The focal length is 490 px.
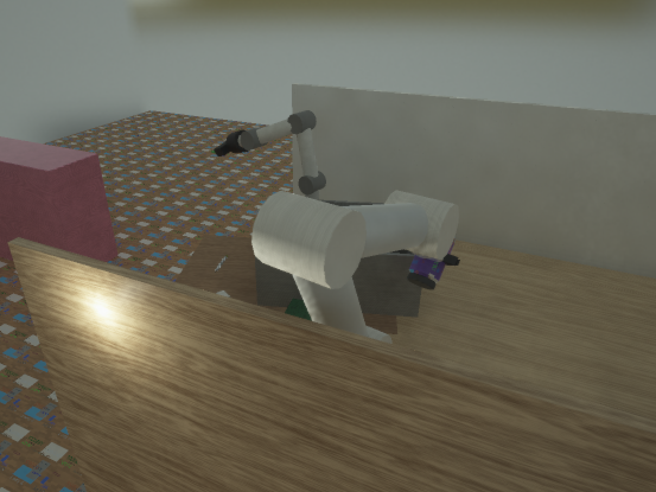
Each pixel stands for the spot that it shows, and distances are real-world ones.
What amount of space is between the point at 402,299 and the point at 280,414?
57.8 centimetres

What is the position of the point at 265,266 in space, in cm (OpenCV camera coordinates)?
(-15.3, 4.9, 118.0)

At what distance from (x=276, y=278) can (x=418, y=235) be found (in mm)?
512

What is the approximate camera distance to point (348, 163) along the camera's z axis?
162.2 centimetres

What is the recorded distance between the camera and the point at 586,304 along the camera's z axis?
128.5cm

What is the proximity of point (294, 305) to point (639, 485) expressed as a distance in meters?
0.792

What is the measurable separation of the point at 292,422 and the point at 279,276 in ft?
1.790

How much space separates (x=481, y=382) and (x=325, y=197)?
124.0 centimetres

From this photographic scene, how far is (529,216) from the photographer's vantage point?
58.03 inches

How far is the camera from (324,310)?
0.652m

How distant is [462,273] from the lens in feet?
4.600

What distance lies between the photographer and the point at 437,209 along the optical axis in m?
0.794

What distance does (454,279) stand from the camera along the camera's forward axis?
1373 millimetres

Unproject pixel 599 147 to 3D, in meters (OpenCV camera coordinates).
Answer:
(0.714, -0.260, 1.326)

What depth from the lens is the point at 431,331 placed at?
1167mm

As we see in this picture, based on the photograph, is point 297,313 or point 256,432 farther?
point 297,313

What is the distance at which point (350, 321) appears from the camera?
688 mm

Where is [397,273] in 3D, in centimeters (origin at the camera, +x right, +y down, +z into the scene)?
(16.3, 6.4, 115.8)

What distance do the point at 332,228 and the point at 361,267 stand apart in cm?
63.2
